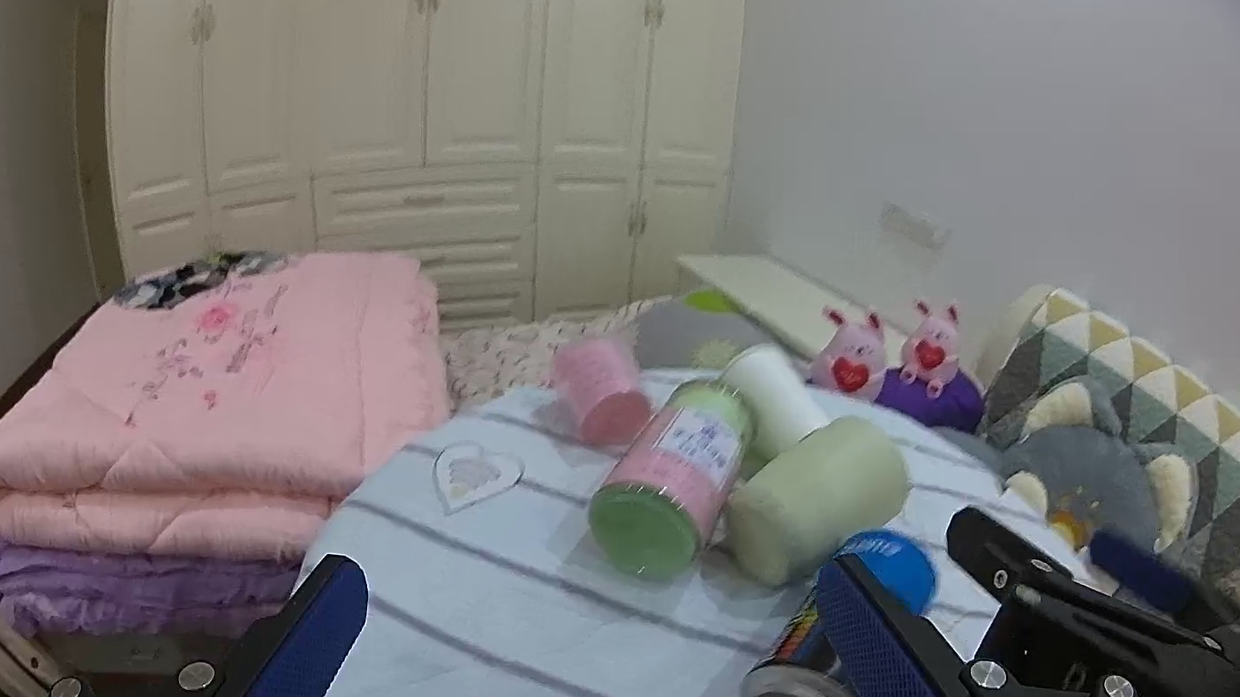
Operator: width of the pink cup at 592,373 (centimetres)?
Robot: 5.4 centimetres
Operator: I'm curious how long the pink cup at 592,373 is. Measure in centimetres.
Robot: 8.2 centimetres
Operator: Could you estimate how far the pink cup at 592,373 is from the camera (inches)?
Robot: 15.3 inches
